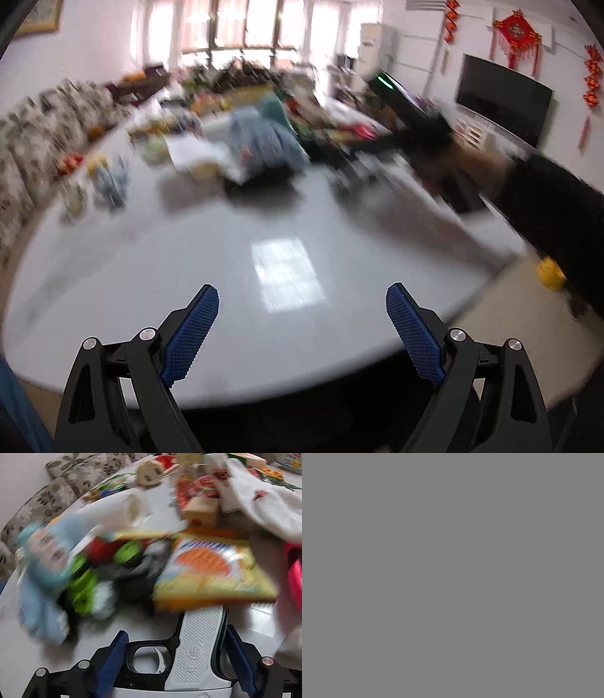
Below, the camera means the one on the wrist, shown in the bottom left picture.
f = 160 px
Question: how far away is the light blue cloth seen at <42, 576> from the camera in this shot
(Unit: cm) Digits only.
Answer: 11.4

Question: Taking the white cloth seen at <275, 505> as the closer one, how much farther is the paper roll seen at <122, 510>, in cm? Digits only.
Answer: 8.2

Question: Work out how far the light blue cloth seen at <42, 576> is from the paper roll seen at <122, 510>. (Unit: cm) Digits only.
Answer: 12.2

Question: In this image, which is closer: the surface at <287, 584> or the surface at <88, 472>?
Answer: surface at <287, 584>

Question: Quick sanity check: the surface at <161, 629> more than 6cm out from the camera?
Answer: yes

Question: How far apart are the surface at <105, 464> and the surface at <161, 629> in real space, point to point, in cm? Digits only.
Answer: 187.3

